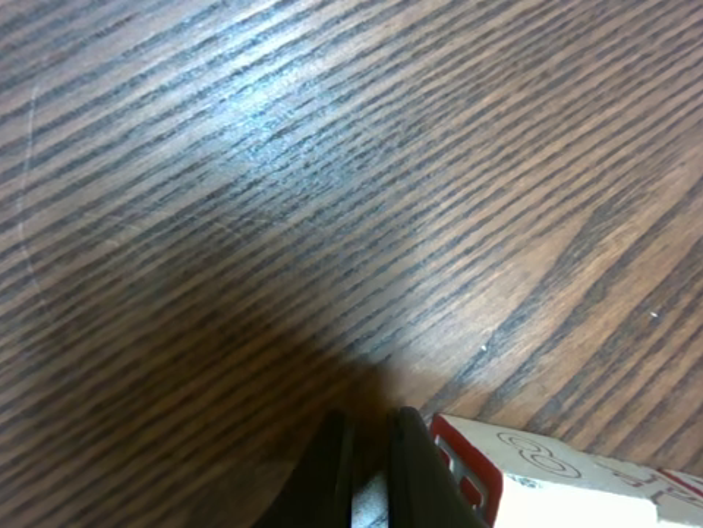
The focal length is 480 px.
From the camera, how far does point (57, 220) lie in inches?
3.37

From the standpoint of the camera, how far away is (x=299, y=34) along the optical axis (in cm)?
9.2

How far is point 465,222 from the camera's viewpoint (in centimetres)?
10.0

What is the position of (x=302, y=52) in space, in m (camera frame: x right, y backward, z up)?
(-0.009, -0.092, 0.041)

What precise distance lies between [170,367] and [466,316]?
0.198ft

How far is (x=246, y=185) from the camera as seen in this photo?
9.1 centimetres

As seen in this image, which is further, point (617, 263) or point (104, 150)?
point (617, 263)

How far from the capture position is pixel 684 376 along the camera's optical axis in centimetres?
11.3

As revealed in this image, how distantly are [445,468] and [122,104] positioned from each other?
0.270 feet

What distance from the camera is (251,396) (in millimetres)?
94

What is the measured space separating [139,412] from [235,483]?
0.076 feet

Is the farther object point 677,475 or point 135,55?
point 677,475

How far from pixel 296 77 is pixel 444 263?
1.87 inches

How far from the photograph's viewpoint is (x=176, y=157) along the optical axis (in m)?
0.089

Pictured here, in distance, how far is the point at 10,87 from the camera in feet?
0.273

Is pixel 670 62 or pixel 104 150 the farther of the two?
pixel 670 62

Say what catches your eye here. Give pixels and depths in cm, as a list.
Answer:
- red-bordered block [554, 473]: 7.9 cm

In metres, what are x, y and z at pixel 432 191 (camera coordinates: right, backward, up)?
(0.017, -0.098, 0.015)
